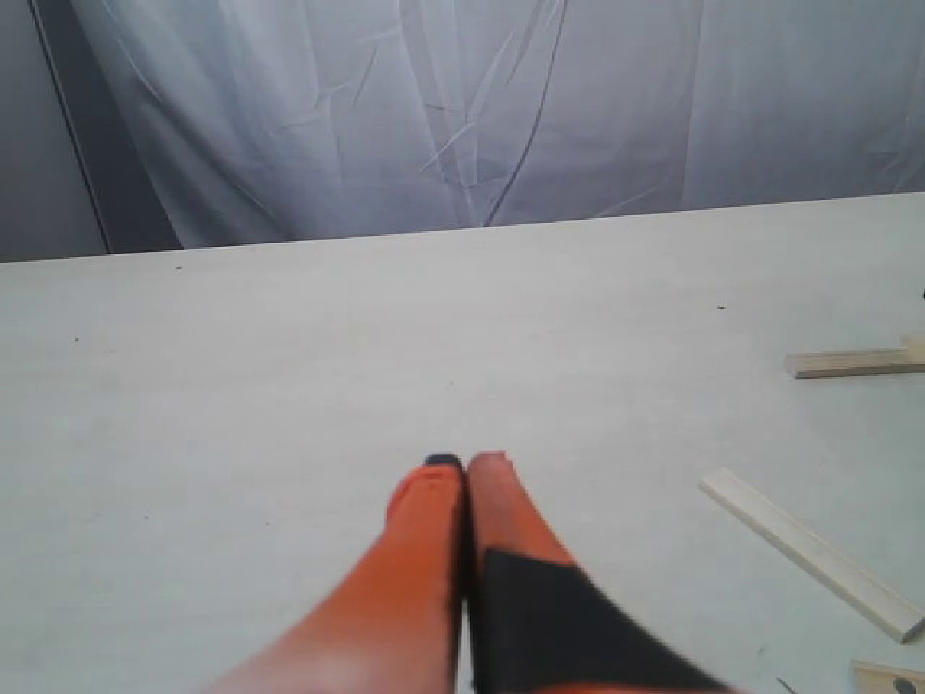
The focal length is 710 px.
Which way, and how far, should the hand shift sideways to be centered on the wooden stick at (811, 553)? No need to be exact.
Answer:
6 inches to the right.
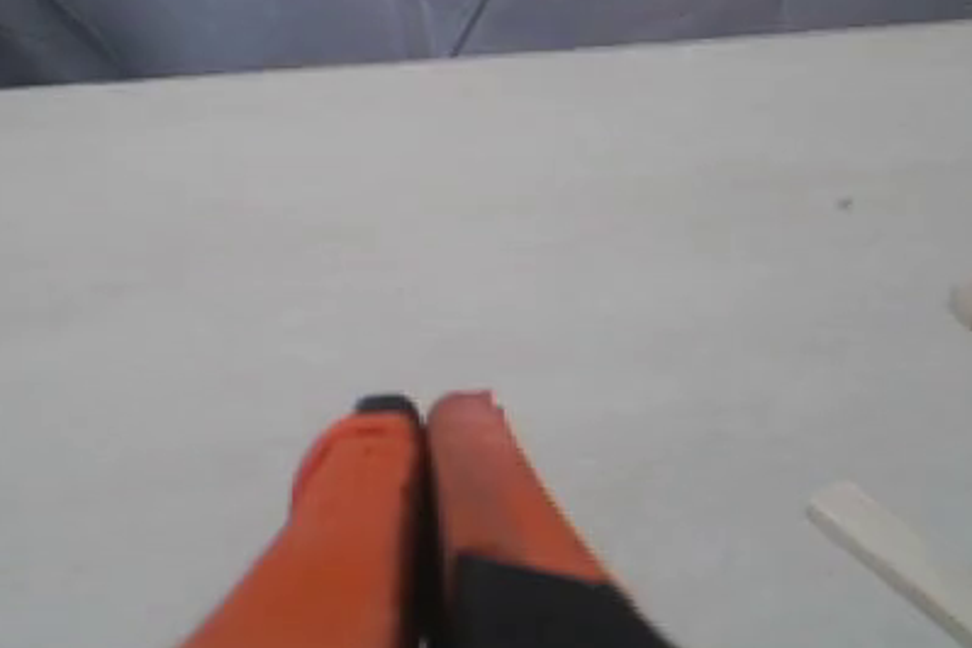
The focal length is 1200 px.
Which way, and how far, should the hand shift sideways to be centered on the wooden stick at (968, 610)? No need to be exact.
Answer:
6 inches to the right.
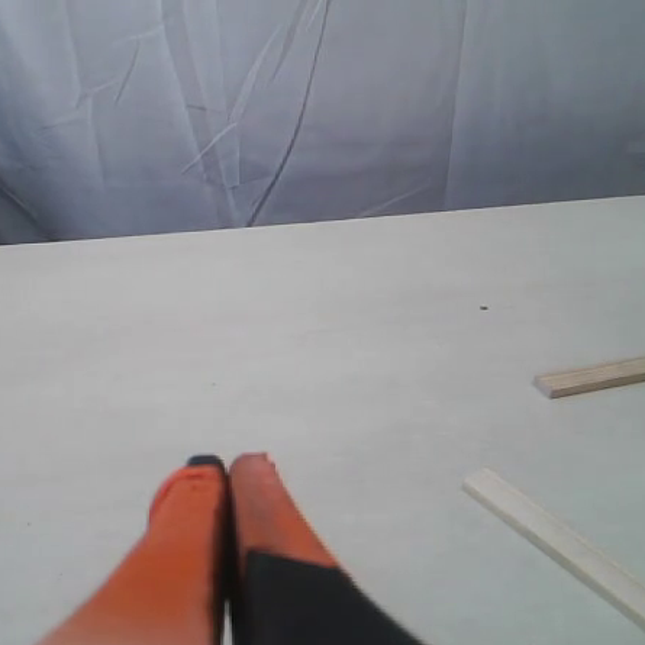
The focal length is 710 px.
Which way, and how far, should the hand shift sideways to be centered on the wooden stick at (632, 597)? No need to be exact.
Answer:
7 inches to the right.
